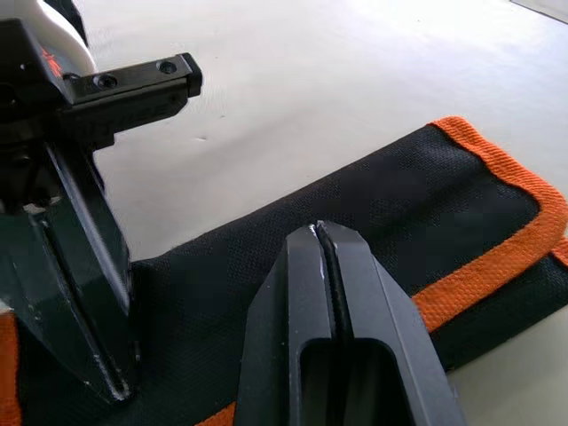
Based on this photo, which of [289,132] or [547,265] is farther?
[289,132]

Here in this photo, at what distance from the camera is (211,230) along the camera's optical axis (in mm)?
127

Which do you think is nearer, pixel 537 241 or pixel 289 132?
pixel 537 241

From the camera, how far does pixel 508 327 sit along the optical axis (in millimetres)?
95

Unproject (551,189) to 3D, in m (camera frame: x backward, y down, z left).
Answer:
(-0.118, -0.008, -0.092)

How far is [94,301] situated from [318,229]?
0.062 meters

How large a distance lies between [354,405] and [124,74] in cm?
11.8

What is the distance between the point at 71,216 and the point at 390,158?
0.113m

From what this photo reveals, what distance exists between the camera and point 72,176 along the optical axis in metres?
0.103

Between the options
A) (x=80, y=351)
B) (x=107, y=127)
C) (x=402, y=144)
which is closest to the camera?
(x=80, y=351)

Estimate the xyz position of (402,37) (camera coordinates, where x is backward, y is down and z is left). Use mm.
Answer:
(-227, -114, -78)

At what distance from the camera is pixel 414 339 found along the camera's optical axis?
0.059m

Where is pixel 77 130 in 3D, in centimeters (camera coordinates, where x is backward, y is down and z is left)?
(-11.1, -2.6, 6.6)

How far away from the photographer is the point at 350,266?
0.070m

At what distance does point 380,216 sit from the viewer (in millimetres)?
118

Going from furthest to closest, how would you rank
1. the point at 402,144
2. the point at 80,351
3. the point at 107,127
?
the point at 402,144
the point at 107,127
the point at 80,351

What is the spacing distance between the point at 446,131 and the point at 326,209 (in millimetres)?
63

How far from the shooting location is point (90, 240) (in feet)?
0.315

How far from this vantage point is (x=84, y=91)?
110 millimetres

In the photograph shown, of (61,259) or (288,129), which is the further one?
(288,129)

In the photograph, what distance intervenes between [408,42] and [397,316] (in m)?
0.214

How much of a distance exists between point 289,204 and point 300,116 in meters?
0.067

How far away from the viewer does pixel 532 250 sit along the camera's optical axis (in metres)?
0.103
